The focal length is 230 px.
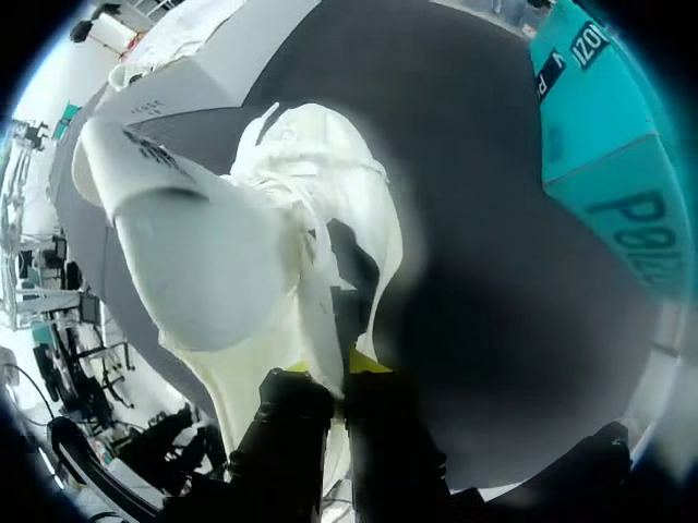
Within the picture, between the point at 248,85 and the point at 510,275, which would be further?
the point at 248,85

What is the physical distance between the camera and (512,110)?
153 millimetres

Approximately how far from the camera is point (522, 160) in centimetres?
15.6

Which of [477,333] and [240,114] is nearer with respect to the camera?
[477,333]

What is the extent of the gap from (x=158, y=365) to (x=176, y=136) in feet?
1.106

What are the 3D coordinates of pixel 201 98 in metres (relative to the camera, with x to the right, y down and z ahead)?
(-0.169, -0.199, 0.183)

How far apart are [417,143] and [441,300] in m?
0.137

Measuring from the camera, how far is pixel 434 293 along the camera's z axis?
0.582ft

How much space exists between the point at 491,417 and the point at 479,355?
0.091 m

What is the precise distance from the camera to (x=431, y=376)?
179 millimetres

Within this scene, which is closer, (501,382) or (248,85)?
(501,382)

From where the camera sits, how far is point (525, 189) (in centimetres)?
15.8

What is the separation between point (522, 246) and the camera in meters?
0.161

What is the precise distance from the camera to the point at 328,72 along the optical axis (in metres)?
0.184

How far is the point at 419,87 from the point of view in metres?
0.170

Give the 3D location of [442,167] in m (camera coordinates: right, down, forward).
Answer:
(0.086, -0.083, 0.172)

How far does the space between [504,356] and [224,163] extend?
0.344m

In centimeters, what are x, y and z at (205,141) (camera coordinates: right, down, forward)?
(-16.3, -14.7, 21.1)

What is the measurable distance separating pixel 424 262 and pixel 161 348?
0.350 m

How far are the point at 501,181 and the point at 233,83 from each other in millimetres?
288

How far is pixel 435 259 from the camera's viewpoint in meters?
0.176
